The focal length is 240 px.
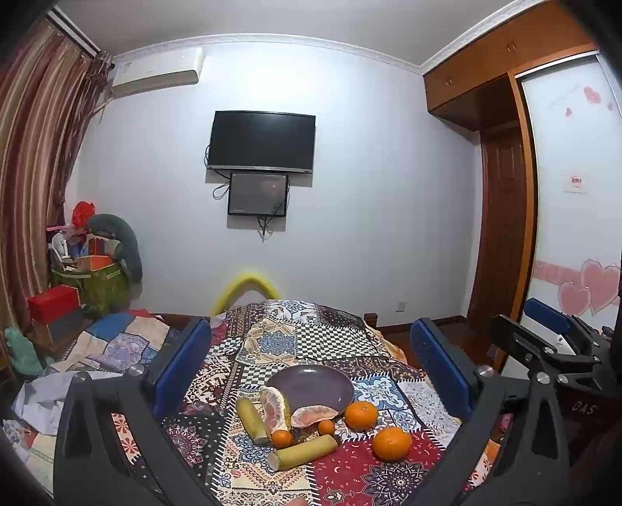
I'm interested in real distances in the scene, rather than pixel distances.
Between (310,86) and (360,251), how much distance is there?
53.08 inches

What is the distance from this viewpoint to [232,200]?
1492 millimetres

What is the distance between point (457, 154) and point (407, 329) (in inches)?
68.04

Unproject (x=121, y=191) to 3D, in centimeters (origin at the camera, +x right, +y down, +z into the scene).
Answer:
(-146.8, -46.0, 136.4)

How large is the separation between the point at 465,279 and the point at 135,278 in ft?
9.71

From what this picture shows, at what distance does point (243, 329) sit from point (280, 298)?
3.125 feet

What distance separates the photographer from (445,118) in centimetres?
174.9

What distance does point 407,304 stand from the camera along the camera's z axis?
196.8 centimetres

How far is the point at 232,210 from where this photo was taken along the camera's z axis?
59.10 inches

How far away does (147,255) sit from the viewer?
1480mm

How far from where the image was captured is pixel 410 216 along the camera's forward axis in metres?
1.83

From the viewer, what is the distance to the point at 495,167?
165.4 cm

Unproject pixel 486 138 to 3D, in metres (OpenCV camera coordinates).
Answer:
(1.726, -1.114, 1.696)

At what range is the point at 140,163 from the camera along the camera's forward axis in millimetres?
1373

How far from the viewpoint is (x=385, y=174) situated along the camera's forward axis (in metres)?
1.74

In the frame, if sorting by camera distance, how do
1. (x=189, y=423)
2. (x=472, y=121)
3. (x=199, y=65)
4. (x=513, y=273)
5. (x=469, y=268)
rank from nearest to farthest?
1. (x=189, y=423)
2. (x=199, y=65)
3. (x=513, y=273)
4. (x=472, y=121)
5. (x=469, y=268)

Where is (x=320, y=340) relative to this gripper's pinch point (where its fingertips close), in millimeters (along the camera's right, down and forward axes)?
(27, 258, 618)

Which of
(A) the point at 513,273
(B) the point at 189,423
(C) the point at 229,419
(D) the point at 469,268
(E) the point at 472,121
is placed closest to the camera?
(B) the point at 189,423

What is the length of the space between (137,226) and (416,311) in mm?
2449

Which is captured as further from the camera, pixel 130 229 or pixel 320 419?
pixel 130 229

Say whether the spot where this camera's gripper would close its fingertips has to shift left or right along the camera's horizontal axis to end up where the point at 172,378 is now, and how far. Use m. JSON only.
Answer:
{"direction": "left", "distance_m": 0.052}

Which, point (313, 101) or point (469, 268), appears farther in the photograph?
point (469, 268)

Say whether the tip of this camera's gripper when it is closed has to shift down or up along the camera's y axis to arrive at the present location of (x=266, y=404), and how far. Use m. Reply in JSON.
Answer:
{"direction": "down", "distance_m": 0.260}

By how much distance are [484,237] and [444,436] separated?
2.16 metres

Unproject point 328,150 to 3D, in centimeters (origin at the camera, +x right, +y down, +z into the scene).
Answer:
(12.3, -73.6, 163.3)

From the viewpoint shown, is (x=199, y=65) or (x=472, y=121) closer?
(x=199, y=65)

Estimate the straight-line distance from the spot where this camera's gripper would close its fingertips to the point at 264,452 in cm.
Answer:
34.1
